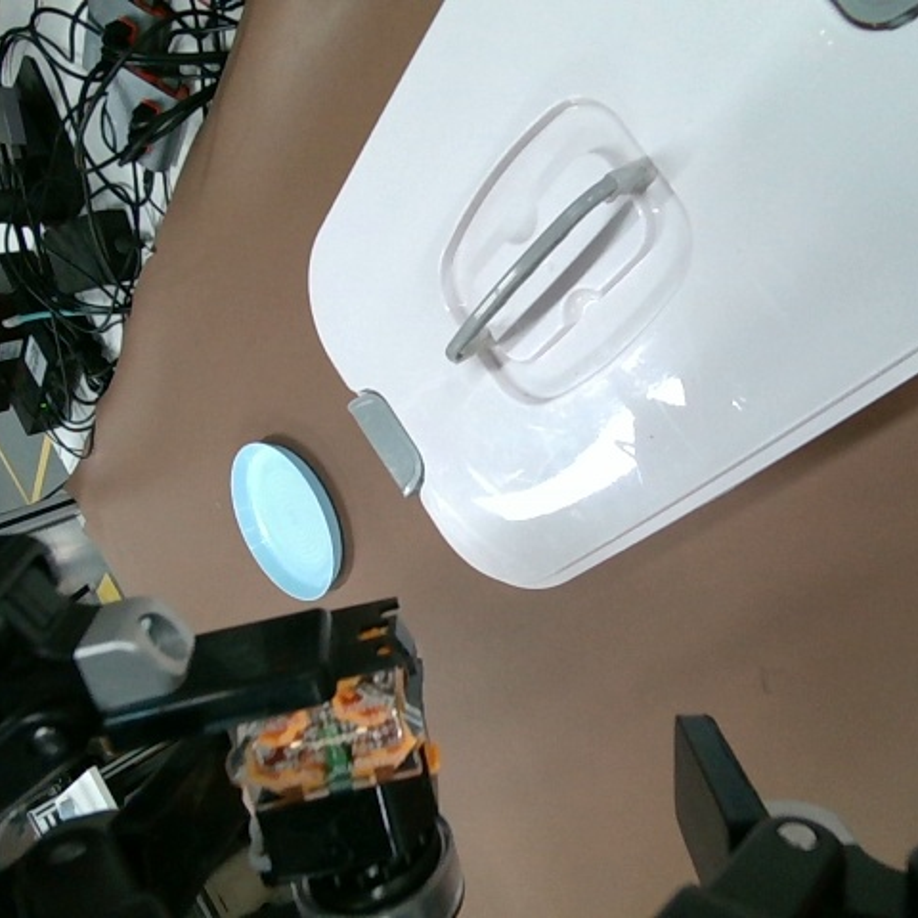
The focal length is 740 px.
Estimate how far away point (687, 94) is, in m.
0.263
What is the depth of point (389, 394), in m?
0.408
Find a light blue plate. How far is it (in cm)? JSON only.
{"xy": [282, 502], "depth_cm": 81.5}
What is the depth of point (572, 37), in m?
0.283
